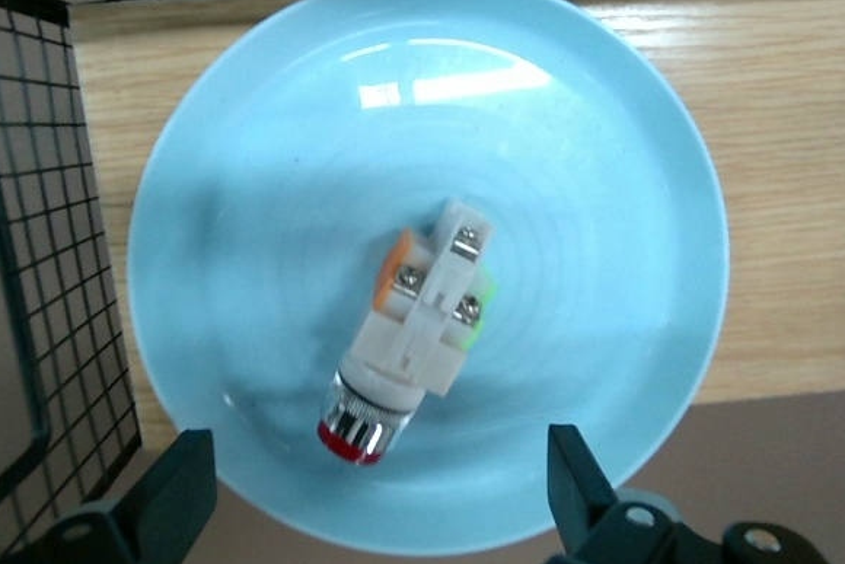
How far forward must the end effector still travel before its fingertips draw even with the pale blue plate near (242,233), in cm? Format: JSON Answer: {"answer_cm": 2.3}
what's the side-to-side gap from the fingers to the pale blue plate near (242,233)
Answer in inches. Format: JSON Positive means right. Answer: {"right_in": -1.8}
